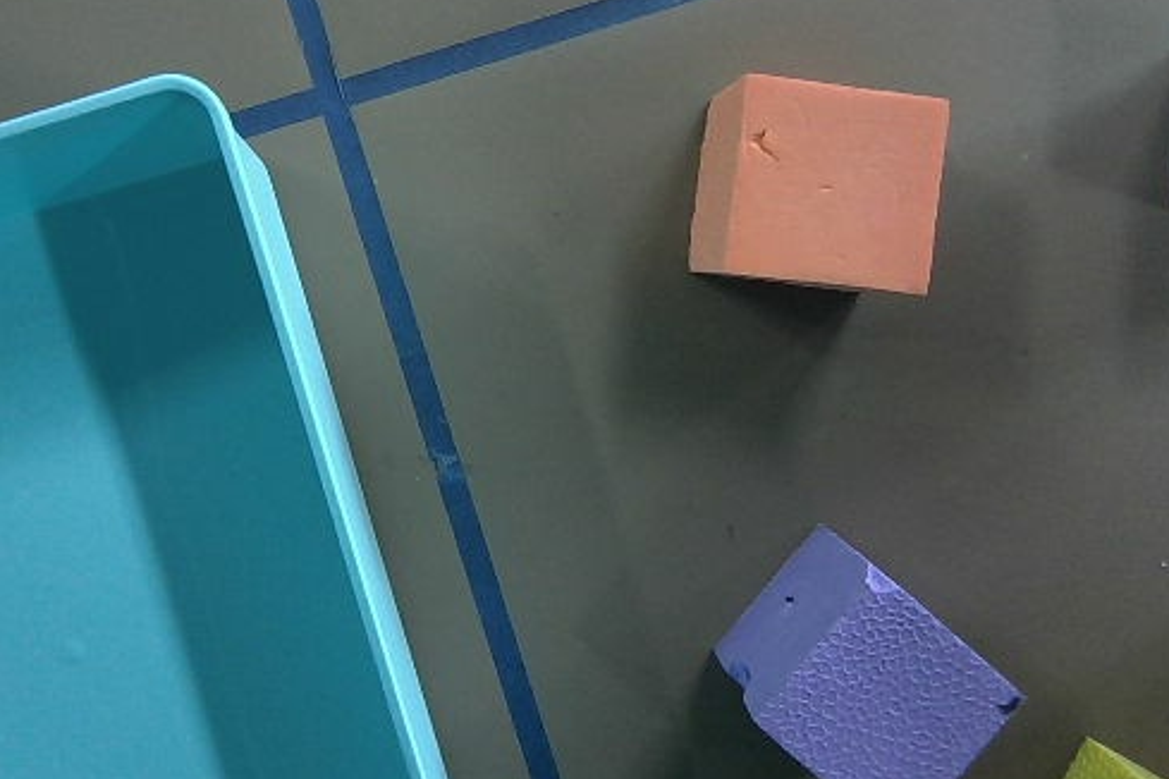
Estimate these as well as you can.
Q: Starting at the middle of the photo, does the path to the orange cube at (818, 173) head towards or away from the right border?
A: towards
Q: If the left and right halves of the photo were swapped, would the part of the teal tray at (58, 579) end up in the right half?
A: yes
